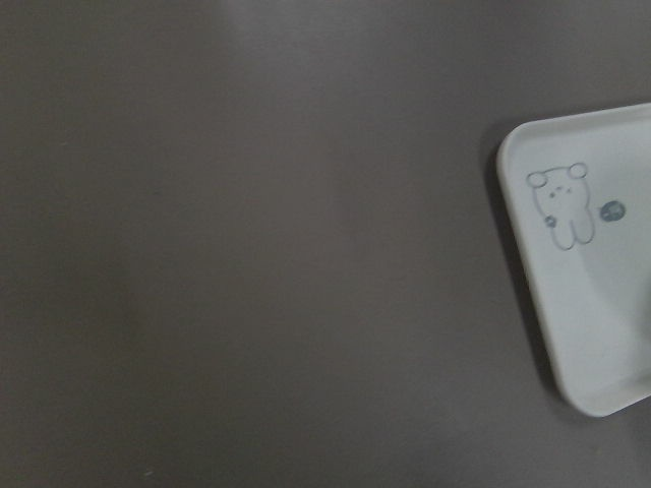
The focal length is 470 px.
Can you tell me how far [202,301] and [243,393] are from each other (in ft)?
0.190

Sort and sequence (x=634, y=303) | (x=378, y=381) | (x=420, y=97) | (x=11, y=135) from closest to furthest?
(x=11, y=135), (x=378, y=381), (x=420, y=97), (x=634, y=303)

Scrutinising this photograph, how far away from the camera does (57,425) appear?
0.242 m

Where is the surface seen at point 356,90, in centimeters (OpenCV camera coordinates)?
(2.0, -10.3, 31.3)

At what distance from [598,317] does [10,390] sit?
0.381 meters

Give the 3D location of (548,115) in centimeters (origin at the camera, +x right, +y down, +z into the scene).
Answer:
(16.9, -10.0, 35.9)

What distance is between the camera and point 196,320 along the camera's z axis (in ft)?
0.878

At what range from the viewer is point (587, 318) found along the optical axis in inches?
13.76

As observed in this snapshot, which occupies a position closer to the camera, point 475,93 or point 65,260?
point 65,260

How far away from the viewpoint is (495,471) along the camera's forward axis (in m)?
0.315

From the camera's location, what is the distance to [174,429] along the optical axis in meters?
0.258

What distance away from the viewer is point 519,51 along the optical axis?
357 millimetres

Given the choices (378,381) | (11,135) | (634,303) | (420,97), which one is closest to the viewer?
(11,135)

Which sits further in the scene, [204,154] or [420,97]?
[420,97]

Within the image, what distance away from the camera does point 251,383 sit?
27.3 cm

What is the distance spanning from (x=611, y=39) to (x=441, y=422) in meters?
0.337

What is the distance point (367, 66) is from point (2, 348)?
0.884 feet

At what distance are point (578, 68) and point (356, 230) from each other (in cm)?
23.3

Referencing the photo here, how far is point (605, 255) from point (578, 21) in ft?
0.619

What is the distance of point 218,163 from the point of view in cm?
28.0

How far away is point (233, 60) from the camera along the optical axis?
0.948 ft

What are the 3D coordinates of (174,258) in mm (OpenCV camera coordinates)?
(-86, 7, 267)

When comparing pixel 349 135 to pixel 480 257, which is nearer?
pixel 349 135
